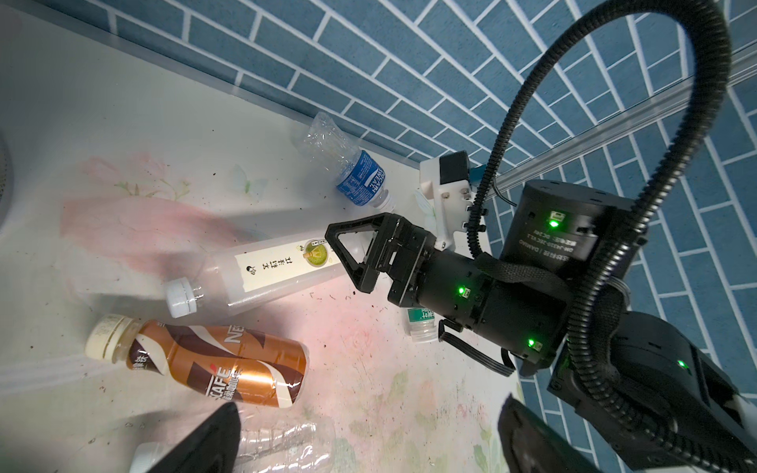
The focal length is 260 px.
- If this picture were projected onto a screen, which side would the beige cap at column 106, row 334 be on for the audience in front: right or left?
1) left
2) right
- 1)
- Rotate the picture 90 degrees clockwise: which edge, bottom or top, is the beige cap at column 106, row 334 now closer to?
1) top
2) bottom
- 1)
